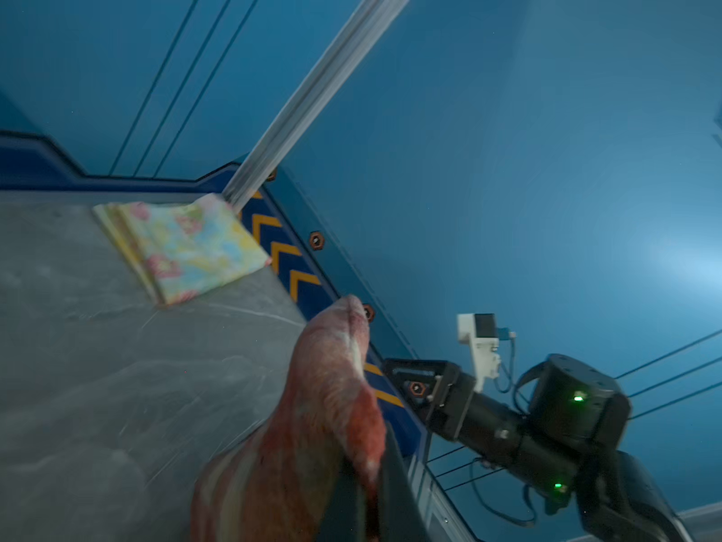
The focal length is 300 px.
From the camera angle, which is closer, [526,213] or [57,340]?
[57,340]

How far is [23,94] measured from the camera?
0.359m

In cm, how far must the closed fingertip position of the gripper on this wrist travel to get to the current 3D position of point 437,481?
76.6

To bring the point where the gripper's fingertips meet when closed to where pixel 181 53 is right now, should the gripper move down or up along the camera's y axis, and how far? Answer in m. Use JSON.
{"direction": "up", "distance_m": 0.336}

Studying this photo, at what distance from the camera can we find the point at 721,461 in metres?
0.503

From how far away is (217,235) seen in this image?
22.80 inches

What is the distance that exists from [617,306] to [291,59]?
71.9cm

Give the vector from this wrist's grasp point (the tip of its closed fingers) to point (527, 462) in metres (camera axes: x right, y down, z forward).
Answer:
(0.159, 0.123, 0.196)

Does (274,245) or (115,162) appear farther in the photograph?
(274,245)

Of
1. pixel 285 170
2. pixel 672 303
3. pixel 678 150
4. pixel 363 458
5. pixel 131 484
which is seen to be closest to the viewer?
pixel 363 458

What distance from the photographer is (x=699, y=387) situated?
0.496 metres

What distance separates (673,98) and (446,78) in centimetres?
34.6

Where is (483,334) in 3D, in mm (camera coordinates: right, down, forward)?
(147, 70, 358)

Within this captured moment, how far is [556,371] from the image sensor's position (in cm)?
27.5

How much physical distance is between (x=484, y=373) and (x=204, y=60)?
0.568 metres

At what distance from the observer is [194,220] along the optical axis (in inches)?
22.58

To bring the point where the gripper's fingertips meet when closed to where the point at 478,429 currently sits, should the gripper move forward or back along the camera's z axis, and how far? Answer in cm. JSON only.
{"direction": "forward", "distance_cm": 21.4}

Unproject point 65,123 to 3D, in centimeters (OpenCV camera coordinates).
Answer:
(-39.3, -18.3, 41.4)

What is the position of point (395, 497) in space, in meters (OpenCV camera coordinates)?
(0.007, 0.045, 0.065)

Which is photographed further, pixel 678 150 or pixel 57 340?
pixel 678 150

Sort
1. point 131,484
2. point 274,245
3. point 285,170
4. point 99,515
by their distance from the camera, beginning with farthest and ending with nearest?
point 274,245, point 285,170, point 131,484, point 99,515

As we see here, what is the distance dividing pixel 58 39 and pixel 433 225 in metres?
0.569

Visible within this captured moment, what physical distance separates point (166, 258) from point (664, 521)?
0.635m

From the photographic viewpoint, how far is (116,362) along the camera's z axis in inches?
15.53

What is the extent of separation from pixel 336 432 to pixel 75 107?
0.544m

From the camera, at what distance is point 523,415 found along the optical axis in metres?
0.314

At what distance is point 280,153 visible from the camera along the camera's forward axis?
0.703 metres
